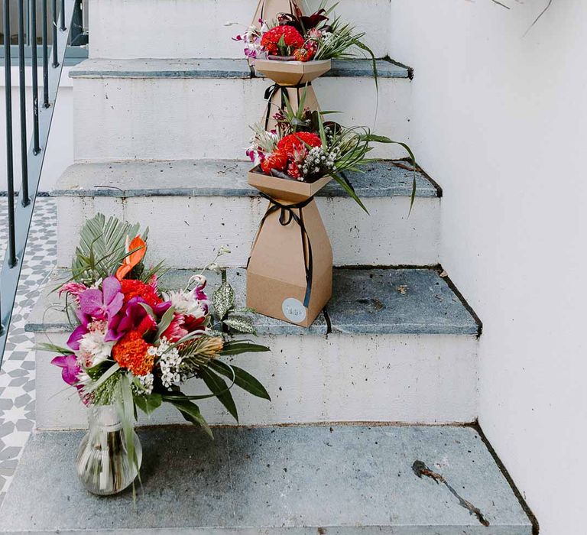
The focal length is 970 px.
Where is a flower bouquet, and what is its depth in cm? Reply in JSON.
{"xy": [142, 347], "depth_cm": 167.0}
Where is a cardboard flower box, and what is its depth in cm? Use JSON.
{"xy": [290, 252], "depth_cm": 194.5}
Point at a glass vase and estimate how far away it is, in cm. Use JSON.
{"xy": [107, 453], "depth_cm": 178.4}
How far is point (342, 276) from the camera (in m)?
2.218
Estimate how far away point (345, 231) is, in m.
2.244
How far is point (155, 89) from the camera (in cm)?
234.6
